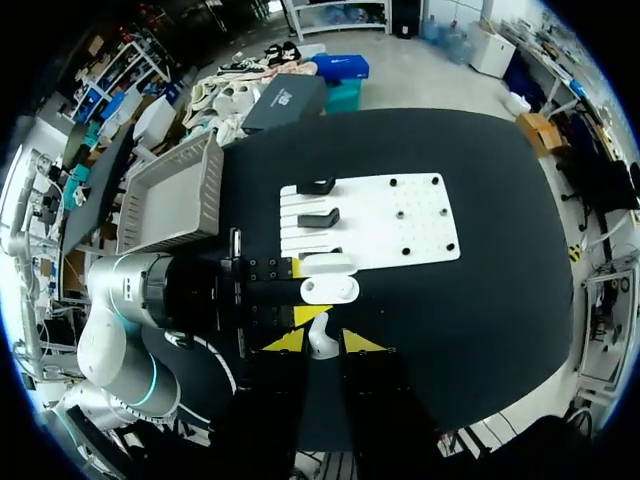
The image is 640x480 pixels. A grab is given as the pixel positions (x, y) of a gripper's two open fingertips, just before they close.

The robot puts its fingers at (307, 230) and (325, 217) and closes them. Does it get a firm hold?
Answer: No

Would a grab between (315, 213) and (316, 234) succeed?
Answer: Yes

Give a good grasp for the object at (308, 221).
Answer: [[319, 211], [320, 235]]

